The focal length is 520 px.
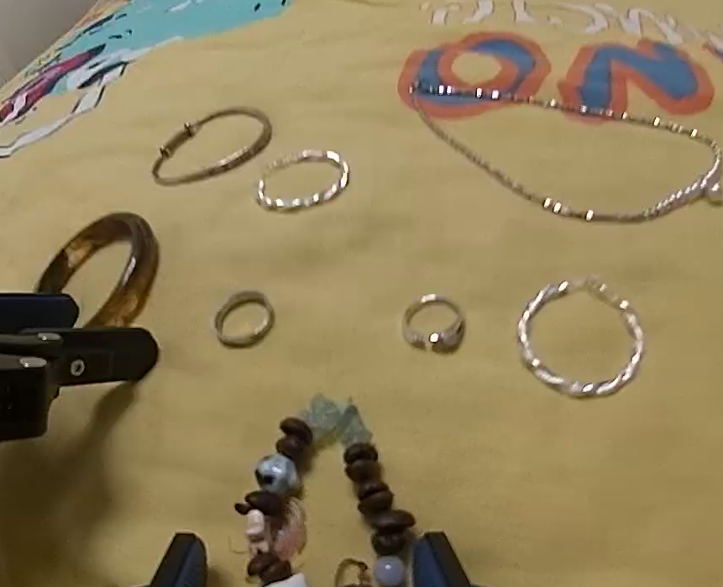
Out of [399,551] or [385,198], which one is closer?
[399,551]

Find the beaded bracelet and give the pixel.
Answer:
[335,558]

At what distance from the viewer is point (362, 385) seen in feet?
0.469

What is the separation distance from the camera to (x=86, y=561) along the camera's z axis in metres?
0.117

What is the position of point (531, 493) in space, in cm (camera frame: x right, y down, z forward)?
(4.2, 4.6, 11.4)

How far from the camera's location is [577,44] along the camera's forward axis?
28.3cm

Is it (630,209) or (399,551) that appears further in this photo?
(630,209)

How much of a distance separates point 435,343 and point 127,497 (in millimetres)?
101

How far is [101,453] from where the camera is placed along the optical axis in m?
0.142

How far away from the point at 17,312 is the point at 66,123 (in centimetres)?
28.7

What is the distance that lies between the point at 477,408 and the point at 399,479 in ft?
0.094

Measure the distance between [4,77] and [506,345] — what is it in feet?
5.557

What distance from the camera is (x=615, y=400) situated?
0.127 meters

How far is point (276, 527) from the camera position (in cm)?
11.6

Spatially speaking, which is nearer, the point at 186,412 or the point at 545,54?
the point at 186,412

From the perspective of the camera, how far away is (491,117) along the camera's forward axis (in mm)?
230

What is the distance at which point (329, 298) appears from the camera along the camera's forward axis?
0.167 m

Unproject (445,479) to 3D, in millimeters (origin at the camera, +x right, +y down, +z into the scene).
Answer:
(21, 45, 120)
